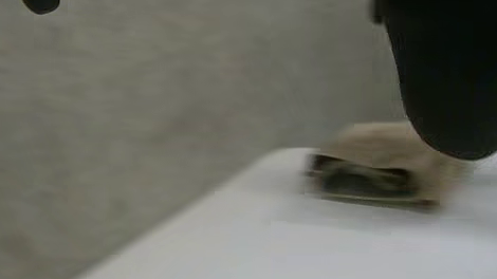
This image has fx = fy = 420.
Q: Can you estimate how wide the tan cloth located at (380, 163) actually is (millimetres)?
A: 207 mm.
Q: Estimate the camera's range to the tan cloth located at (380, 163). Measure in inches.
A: 22.1 in.
